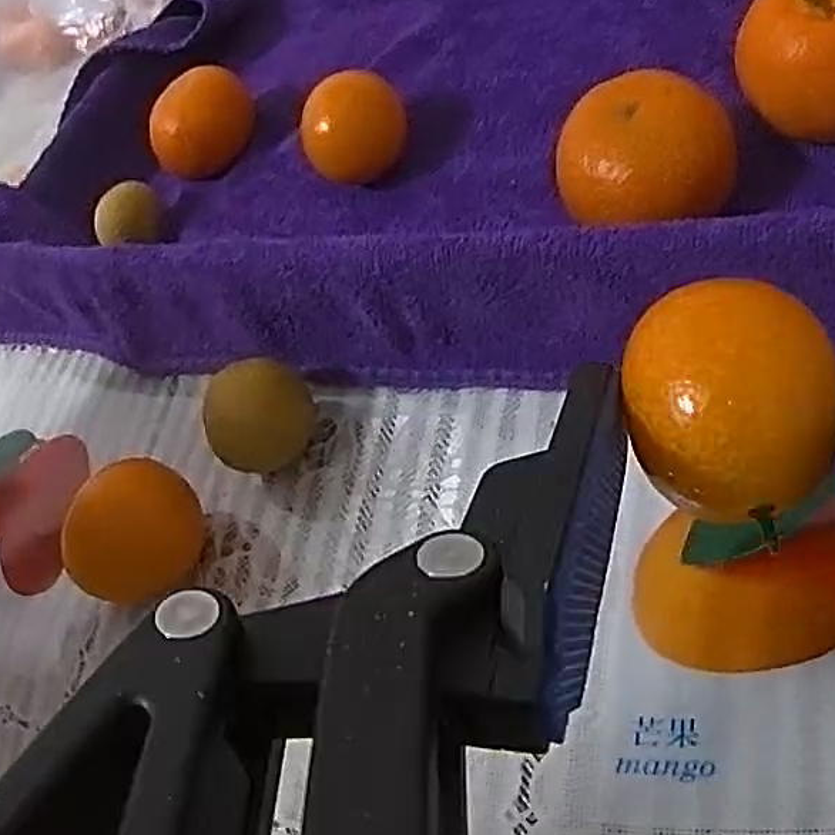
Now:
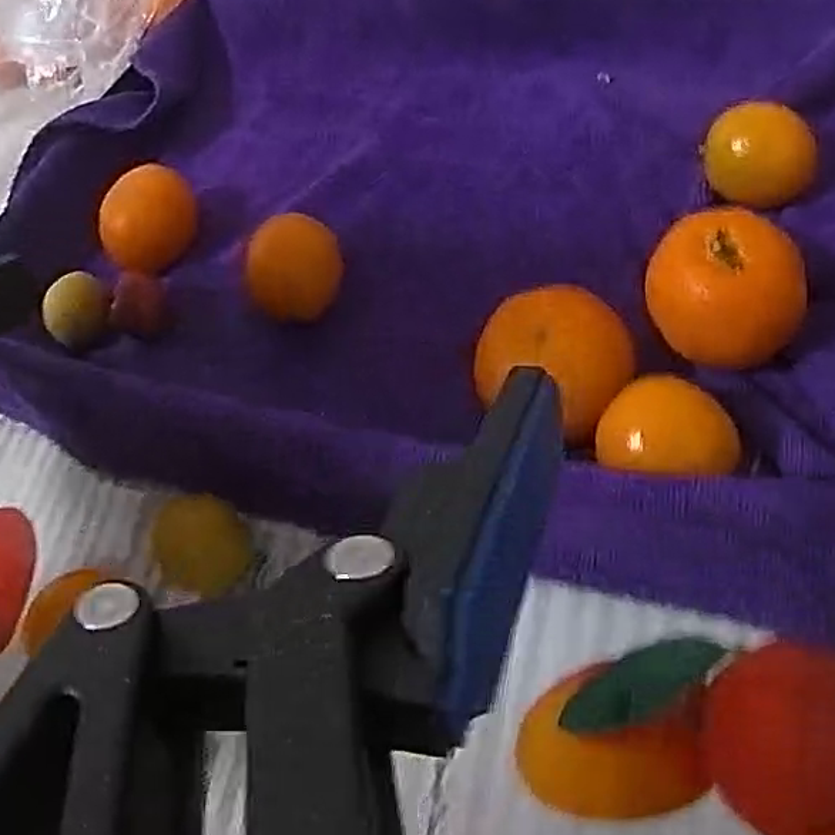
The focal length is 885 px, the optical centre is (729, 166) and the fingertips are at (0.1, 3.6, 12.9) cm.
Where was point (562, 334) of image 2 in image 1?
[651, 108]
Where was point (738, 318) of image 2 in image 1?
out of view
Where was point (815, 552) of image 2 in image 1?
out of view
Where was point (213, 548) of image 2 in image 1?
[271, 412]
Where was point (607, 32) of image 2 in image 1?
out of view
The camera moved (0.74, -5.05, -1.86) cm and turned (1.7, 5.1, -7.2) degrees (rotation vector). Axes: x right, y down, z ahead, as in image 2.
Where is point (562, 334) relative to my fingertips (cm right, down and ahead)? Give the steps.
Match in image 1: (651, 108)
Lens distortion: small
Corrected for the turn = (651, 108) rotated by (-1.7, -5.1, 7.2) degrees = (578, 119)
Shift in y = 119 - 334 = -215 px
Pixels from centre = 119 - 166 = -47 px
Depth = (focal length * move down - pixels from centre * move ahead) / shift = (885 * (-5.05) - (-47) * (-1.86)) / (-215) = (-4469.25 - 87.42) / (-215) = -4556.67 / (-215) = 21.2 cm
Right of the camera = (x - centre x) * depth / focal length = (562 - 729) * 21.2 / 885 = -4.0 cm
Down from the camera = (y - centre y) * depth / focal length = (334 - 166) * 21.2 / 885 = 4.0 cm
From the fingertips = (right, down, depth) - fingertips = (-4.0, 4.0, 21.2) - (0.1, 3.6, 12.9) = (-4.1, 0.4, 8.3) cm
Between the fingers? no
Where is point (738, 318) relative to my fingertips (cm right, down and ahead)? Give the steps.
Match in image 1: out of view, so can't triangulate
Estimated depth ~ 21.2 cm
Right of the camera = (x - centre x) * depth / focal length = (738 - 729) * 21.2 / 885 = 0.2 cm
Down from the camera = (y - centre y) * depth / focal length = (318 - 166) * 21.2 / 885 = 3.6 cm
From the fingertips = (right, down, depth) - fingertips = (0.2, 3.6, 21.2) - (0.1, 3.6, 12.9) = (0.1, 0.0, 8.3) cm
Between the fingers? no
